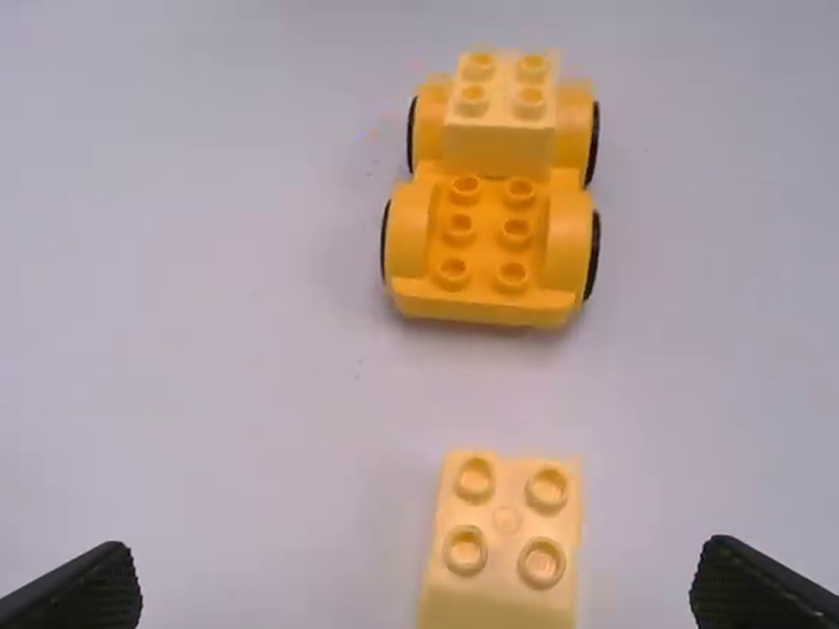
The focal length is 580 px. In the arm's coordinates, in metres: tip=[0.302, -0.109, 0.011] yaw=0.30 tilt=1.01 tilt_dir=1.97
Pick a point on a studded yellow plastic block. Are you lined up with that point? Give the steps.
Studded yellow plastic block: at (499, 586)
Where the gripper would land, going straight down: (438, 602)
Error right in the image: about 0.014 m
Error up in the image: about 0.003 m
Image right, in the arm's axes = (cos(yaw), sin(yaw)) = (cos(0.30), sin(0.30)) = (0.955, 0.296)
Image up, in the arm's axes = (-sin(yaw), cos(yaw)) = (-0.296, 0.955)
Move = error right * image right + error up * image up = 0.014 * (0.955, 0.296) + 0.003 * (-0.296, 0.955) = (0.012, 0.007) m
Target = tip + move = (0.302, -0.109) + (0.012, 0.007) = (0.314, -0.102) m
Distance to move = sqrt(0.012^2 + 0.007^2) = 0.014 m
Lined up (within 0.02 m)? 0.014 < 0.02, so yes
